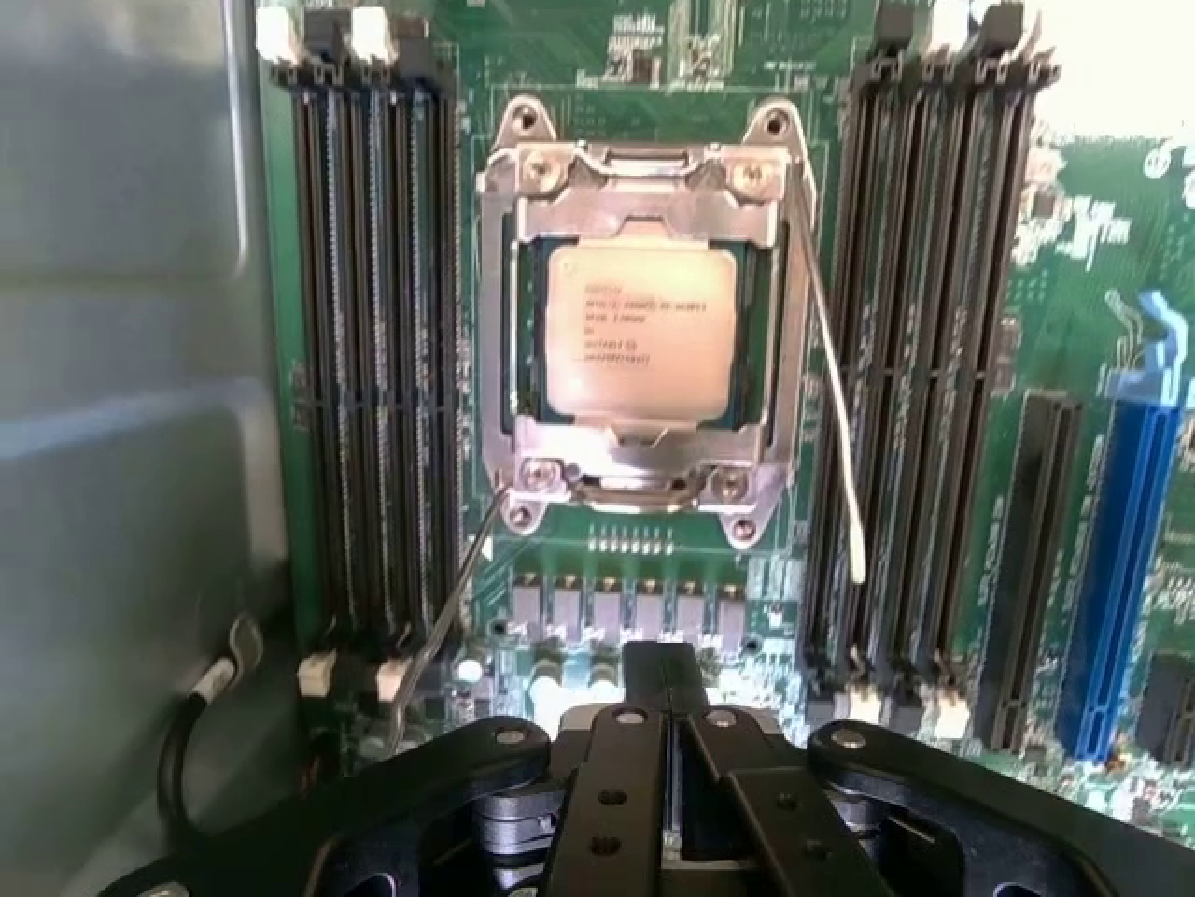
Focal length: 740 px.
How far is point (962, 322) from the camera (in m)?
0.164
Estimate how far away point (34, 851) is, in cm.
12.4
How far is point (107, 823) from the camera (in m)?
0.140
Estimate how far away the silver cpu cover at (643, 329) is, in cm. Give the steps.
Physical size ≈ 8.3 cm
Edges: (641, 511), (646, 147)
Size in pixels = √((646 - 641)² + (511 - 147)²) = 364 px
Distance = focal length × physical size / size in pixels = 740 × 8.3 / 364 = 16.9 cm
